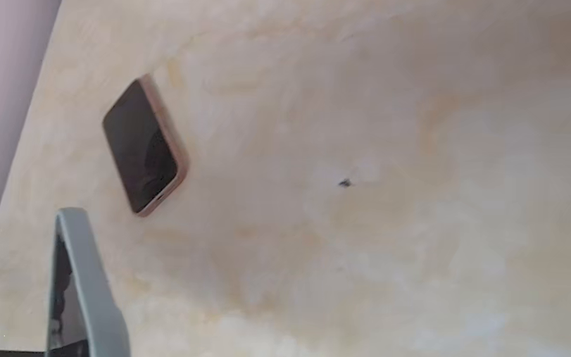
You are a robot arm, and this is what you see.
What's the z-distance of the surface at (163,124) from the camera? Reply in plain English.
The depth of the surface at (163,124) is 49.6 centimetres.

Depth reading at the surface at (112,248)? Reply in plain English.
The depth of the surface at (112,248) is 48.2 centimetres.

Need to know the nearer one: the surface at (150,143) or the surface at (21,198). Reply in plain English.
When the surface at (150,143) and the surface at (21,198) are compared by distance to the camera, the closer is the surface at (150,143).

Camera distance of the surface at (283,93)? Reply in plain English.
The surface at (283,93) is at a depth of 43.4 centimetres.

